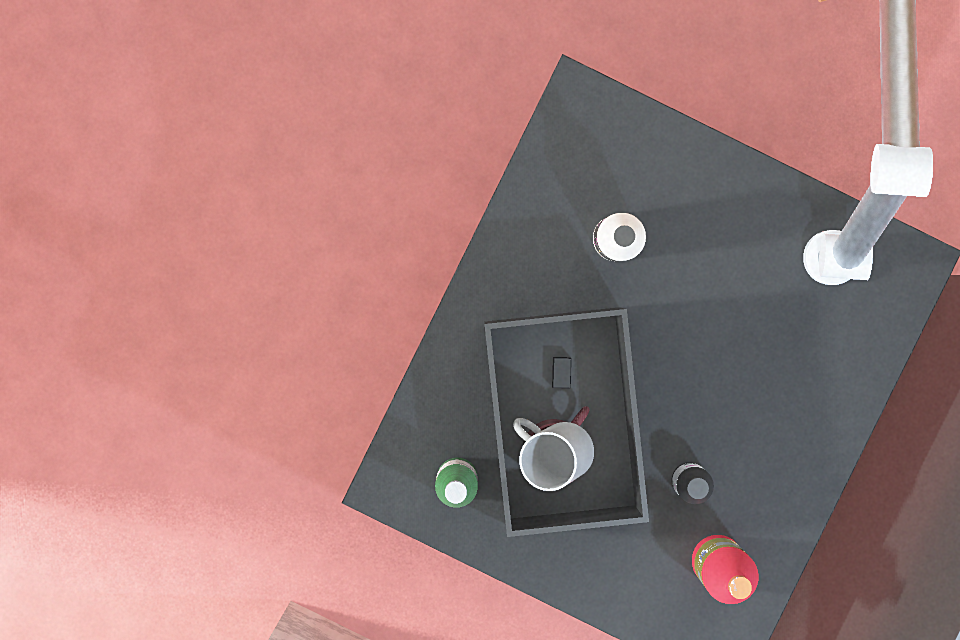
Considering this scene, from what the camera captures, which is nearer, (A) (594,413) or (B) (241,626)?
(A) (594,413)

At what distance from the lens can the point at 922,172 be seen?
9.355 ft

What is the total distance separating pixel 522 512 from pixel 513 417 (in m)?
0.141

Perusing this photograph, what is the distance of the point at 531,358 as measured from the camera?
3417 mm

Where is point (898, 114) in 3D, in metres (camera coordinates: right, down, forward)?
(0.520, -0.256, 2.891)

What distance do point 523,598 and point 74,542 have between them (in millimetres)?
787

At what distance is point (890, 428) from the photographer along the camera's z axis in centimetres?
384.2

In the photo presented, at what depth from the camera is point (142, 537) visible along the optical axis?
159.09 inches

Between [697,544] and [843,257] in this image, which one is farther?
[697,544]

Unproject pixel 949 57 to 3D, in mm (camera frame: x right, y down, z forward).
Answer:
(813, -455, 4026)

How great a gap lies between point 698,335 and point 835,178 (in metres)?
0.729

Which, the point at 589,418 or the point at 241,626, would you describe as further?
the point at 241,626

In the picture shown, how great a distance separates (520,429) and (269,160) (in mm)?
981

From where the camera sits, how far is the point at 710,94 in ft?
13.211

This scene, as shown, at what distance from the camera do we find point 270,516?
4.040 meters

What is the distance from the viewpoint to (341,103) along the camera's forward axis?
4.026 m

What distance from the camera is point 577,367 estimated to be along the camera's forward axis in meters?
3.417
